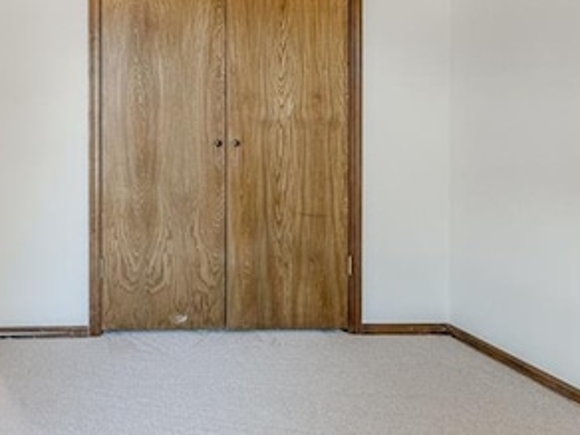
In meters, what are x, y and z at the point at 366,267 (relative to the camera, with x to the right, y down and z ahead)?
(0.36, 0.23, 3.43)

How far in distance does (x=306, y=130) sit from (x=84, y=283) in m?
1.30

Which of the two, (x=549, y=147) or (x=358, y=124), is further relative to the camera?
(x=358, y=124)

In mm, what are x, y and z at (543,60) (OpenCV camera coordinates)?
(989, -634, 2735)

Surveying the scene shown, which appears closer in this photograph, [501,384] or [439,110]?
[501,384]

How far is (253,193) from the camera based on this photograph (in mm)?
3233

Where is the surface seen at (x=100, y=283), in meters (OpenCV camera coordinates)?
(-0.91, 0.31, 3.14)

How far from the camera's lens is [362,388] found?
108 inches

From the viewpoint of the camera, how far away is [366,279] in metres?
3.44

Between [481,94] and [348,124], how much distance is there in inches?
24.1

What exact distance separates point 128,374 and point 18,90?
1.39 metres

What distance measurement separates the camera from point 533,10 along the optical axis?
2762mm

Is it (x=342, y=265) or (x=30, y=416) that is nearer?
(x=30, y=416)

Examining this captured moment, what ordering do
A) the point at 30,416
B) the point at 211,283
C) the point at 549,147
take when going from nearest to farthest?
1. the point at 30,416
2. the point at 549,147
3. the point at 211,283

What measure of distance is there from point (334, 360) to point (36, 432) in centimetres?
132

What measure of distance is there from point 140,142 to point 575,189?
1.83m

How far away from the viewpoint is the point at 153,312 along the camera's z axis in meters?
3.21

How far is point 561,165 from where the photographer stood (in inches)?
107

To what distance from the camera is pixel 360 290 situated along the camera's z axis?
3.41 meters

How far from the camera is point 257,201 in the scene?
128 inches

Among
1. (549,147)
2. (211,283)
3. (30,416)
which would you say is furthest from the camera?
(211,283)

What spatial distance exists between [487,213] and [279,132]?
101cm

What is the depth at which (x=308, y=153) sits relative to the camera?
327 cm
